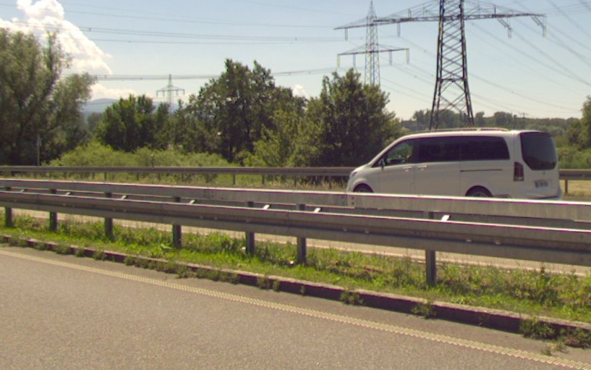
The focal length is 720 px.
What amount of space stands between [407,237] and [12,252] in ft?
24.0

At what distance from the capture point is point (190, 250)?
10.4m

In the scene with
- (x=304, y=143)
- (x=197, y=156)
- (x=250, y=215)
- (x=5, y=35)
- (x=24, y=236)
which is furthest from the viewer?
(x=5, y=35)

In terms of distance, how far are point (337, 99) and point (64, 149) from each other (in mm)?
44952

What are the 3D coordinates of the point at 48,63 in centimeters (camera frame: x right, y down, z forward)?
(-2574, -1253, 7805)

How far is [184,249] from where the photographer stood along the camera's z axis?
1054 centimetres

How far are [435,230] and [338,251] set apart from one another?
8.67 feet

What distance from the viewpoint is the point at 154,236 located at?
40.7 feet

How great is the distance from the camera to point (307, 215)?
28.1 ft

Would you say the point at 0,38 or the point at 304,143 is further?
the point at 0,38

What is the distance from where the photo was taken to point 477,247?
22.5 ft

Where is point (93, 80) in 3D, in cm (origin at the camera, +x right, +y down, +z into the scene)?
(-2126, -1088, 7837)

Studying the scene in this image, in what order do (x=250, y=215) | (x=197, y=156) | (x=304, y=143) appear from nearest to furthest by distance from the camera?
(x=250, y=215)
(x=304, y=143)
(x=197, y=156)

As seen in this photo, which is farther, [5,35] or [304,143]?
[5,35]

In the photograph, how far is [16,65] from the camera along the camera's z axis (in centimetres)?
7508

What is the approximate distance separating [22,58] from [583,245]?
75954mm

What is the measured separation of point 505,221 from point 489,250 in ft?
2.43

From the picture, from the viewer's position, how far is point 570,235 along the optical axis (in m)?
6.17

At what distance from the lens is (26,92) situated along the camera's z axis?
73.1 metres

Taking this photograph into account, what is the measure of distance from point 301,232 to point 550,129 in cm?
712

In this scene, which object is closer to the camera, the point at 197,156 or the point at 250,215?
the point at 250,215

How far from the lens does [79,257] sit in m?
11.1

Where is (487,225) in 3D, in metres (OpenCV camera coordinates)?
(1.89, 0.38, 6.96)
